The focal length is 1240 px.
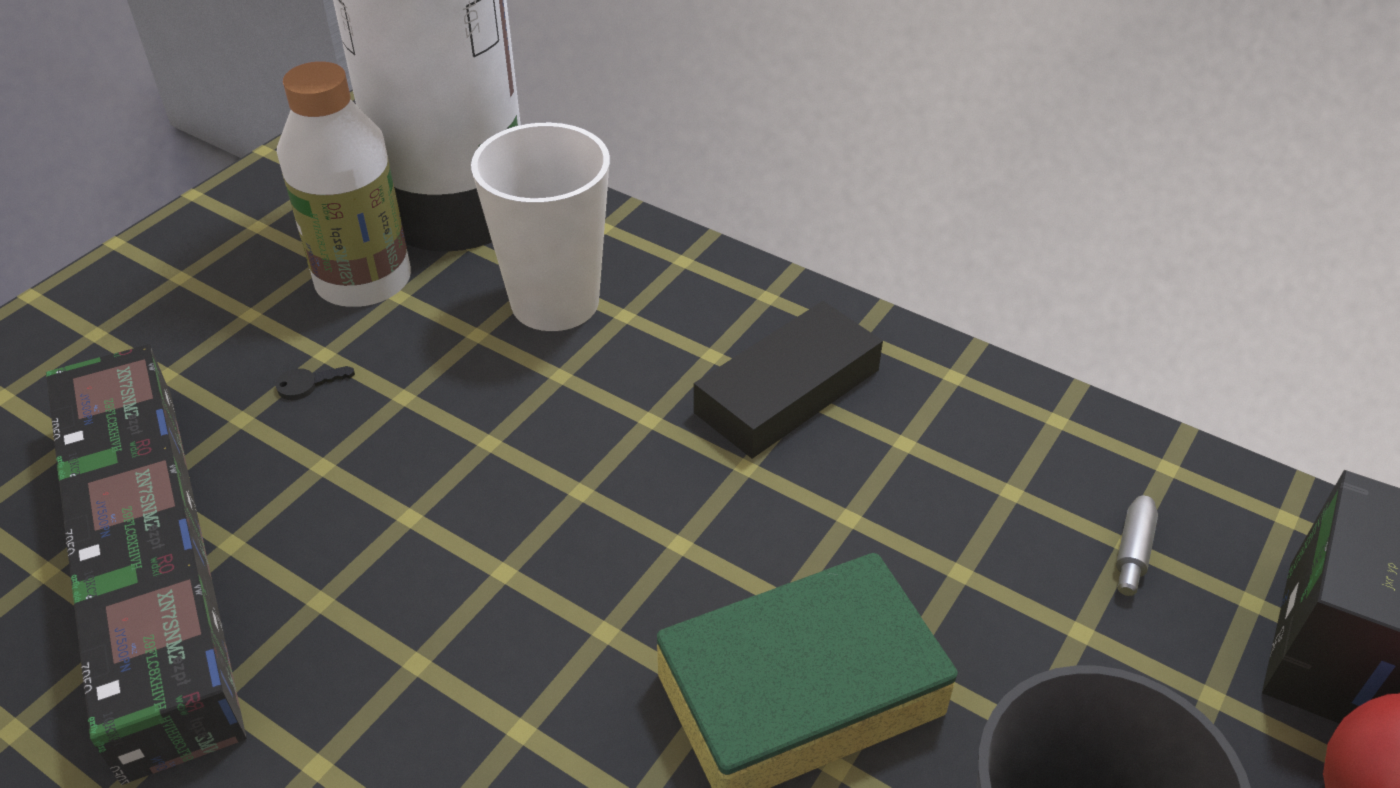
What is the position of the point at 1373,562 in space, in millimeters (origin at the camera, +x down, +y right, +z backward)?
(65, 258, -474)

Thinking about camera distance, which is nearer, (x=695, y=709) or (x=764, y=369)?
(x=695, y=709)

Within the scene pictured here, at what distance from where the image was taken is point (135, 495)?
0.532m

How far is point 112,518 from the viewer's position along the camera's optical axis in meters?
0.523

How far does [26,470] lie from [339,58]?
107.3 centimetres

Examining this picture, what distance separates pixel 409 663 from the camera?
20.30 inches

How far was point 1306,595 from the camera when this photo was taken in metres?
0.488

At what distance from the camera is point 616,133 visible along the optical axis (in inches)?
74.19

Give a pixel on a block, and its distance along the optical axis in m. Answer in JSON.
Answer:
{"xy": [786, 378], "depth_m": 0.607}

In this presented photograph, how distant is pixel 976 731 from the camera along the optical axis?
19.48 inches

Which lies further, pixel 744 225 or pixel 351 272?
pixel 744 225

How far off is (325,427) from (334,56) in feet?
3.505

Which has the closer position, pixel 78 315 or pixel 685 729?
pixel 685 729

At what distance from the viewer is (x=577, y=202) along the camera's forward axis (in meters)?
0.597

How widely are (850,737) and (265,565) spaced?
0.269 metres

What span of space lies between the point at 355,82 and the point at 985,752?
18.53 inches

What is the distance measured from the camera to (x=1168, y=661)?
0.518 meters

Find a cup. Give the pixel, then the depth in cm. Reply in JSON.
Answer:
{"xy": [550, 229], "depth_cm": 60.4}

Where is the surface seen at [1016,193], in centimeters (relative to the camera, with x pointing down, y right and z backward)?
(-28.9, 45.6, -178.1)
